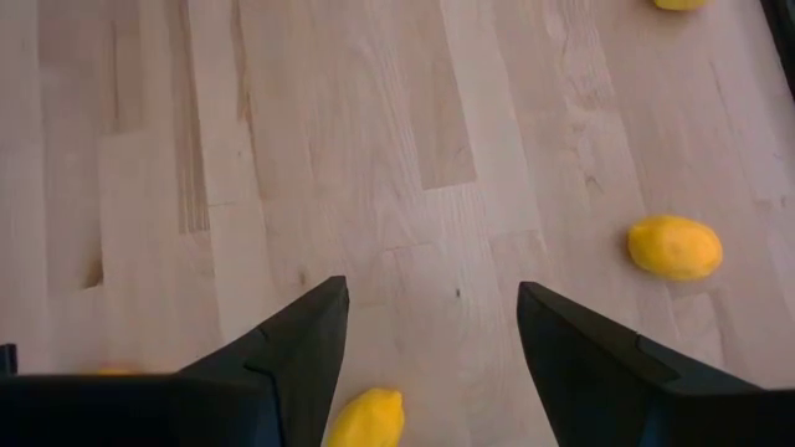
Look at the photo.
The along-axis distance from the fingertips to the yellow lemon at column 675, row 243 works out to 180 mm.
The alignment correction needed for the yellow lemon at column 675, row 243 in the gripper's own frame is 195 mm right and 62 mm down.
